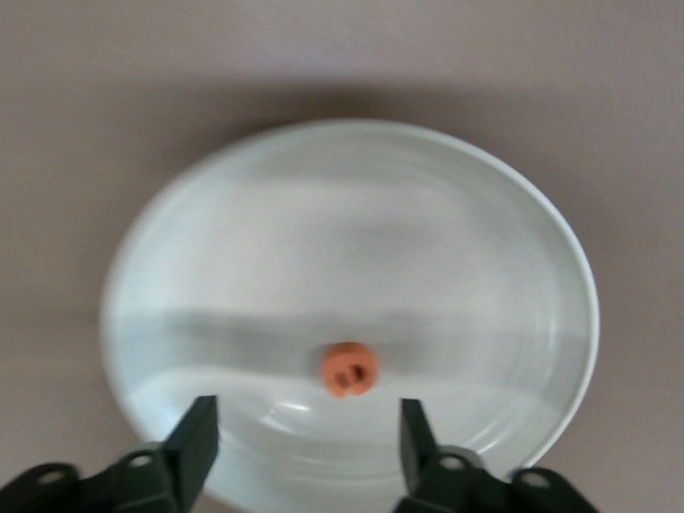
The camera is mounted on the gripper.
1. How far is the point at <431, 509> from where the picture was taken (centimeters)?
8.9 centimeters
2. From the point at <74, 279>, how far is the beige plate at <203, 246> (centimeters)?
6.6 centimeters
